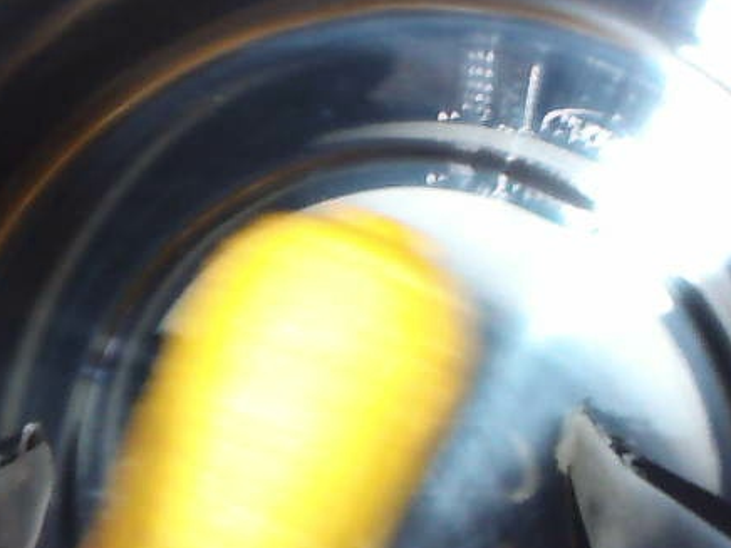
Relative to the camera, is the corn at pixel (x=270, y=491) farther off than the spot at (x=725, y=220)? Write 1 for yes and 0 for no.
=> 0
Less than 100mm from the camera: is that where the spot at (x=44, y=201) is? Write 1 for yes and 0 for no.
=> 0
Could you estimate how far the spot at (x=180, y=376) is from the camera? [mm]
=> about 126mm
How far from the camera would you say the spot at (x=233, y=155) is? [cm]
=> about 15.4cm
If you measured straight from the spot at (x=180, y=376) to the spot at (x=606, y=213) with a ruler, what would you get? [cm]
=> about 8.4cm
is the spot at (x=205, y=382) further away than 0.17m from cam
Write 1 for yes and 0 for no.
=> 0
